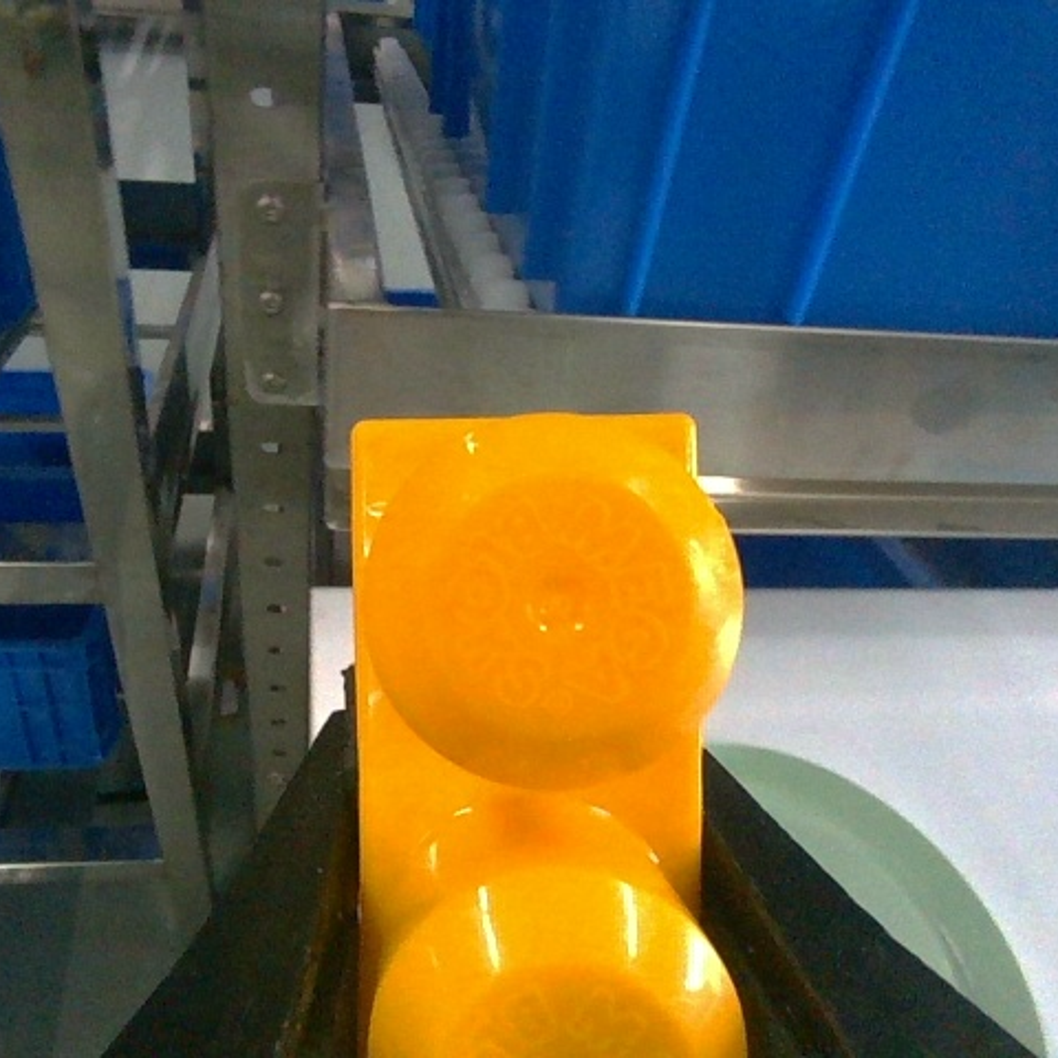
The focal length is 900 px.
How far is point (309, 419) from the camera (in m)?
0.50
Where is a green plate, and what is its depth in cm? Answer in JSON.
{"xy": [871, 849], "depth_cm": 37.2}
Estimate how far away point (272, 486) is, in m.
0.54
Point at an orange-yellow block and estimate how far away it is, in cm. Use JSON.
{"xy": [547, 578], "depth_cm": 6.5}
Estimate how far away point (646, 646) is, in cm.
6.5
